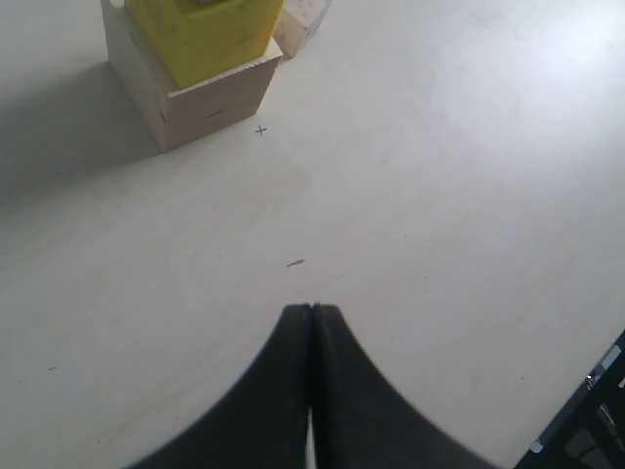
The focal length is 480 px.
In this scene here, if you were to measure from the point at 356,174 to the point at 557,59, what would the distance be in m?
0.271

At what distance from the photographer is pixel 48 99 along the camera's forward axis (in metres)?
0.327

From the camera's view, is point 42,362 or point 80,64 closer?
point 42,362

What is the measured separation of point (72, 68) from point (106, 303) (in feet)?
0.541

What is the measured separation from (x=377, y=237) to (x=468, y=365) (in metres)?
0.119

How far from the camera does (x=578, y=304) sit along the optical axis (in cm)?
41.7

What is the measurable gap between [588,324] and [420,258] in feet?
0.539

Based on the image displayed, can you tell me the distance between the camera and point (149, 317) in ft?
1.016

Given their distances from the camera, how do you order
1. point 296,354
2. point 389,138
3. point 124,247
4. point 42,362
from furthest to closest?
point 389,138
point 124,247
point 42,362
point 296,354

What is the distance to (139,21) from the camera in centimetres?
26.9

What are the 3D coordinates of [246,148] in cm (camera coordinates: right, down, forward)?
(-4.8, -4.9, 36.2)

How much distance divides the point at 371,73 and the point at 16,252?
300mm

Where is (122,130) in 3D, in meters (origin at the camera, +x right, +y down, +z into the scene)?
(-0.131, -0.057, 0.337)

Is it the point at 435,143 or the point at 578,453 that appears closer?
the point at 435,143

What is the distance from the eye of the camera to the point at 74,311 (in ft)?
0.977

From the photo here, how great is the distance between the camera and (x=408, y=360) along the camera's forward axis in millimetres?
356

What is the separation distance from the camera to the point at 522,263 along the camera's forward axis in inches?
16.20

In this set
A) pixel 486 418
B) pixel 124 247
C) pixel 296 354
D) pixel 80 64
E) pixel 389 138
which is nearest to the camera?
pixel 296 354

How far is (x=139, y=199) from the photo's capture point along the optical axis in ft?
1.074

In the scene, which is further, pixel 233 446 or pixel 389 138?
pixel 389 138

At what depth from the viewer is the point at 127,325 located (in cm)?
30.4

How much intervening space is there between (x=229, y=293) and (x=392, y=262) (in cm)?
12.8

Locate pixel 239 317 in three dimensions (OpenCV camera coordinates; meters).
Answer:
(-0.048, 0.071, 0.327)
